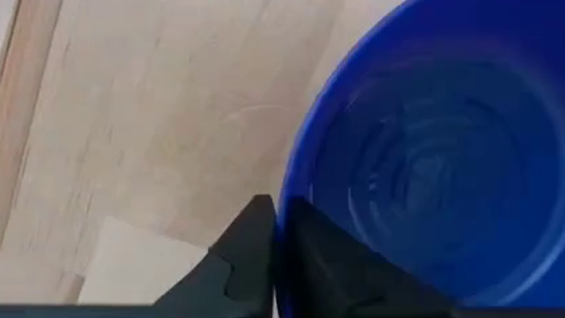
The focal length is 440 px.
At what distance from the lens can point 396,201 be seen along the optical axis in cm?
14.0

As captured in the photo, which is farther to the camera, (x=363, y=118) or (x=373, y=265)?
(x=363, y=118)

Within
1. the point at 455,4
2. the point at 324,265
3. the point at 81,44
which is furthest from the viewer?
the point at 81,44

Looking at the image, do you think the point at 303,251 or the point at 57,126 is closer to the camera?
the point at 303,251

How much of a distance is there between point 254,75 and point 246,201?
0.143 feet

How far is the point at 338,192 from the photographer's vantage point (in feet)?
0.44

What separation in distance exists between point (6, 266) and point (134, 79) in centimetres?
7.7

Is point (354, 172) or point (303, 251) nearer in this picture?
point (303, 251)

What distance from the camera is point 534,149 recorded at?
0.468 feet

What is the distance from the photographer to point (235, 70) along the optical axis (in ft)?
0.47

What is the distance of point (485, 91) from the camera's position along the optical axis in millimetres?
134

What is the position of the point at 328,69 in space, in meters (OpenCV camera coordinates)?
(0.015, -0.031, 0.149)

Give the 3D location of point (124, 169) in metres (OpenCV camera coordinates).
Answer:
(-0.053, 0.004, 0.142)

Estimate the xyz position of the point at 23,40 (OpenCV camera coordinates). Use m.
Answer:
(-0.081, -0.037, 0.127)

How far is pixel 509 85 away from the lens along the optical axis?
0.13 meters

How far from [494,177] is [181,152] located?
10.1 cm

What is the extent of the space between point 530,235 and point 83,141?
148mm

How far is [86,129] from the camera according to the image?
13.6 cm

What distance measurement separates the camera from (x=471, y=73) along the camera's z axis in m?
0.13

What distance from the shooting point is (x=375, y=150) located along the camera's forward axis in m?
0.13

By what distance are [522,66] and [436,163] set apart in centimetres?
3.7

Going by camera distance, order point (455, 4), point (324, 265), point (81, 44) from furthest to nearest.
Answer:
point (81, 44) → point (455, 4) → point (324, 265)

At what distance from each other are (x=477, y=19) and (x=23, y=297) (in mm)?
166
